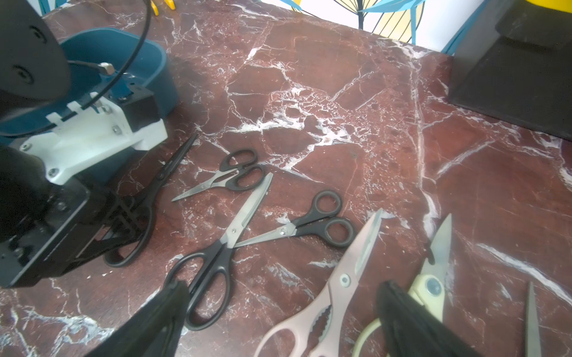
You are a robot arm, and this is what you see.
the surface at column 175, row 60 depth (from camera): 366 millimeters
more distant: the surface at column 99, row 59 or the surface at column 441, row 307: the surface at column 99, row 59
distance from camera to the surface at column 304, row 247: 225 millimeters
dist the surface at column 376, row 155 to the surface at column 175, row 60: 378 millimeters
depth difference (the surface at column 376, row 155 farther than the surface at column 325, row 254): 55 millimeters
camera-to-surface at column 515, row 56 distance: 237 millimeters
